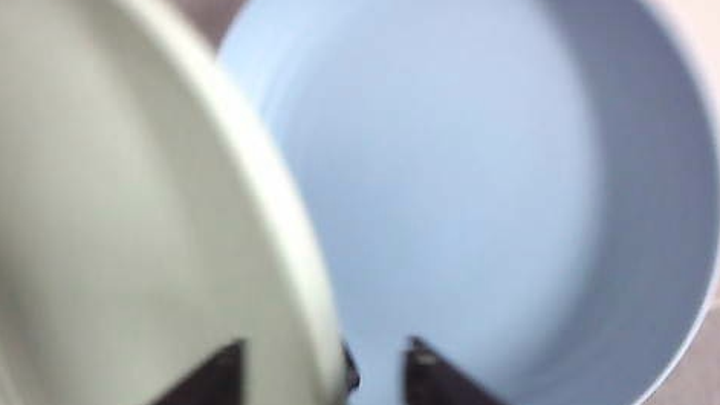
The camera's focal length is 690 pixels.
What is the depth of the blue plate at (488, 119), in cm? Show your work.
True span ≈ 15.0 cm
Edges: (319, 232), (702, 96)
Span in the image = √((702 − 319)² + (232 − 96)²) = 406 px
Depth = focal length × true span ÷ span in the image = 690 × 15.0 ÷ 406 = 25.5 cm
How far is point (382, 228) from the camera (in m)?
0.28
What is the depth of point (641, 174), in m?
0.22
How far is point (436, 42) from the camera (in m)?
0.26
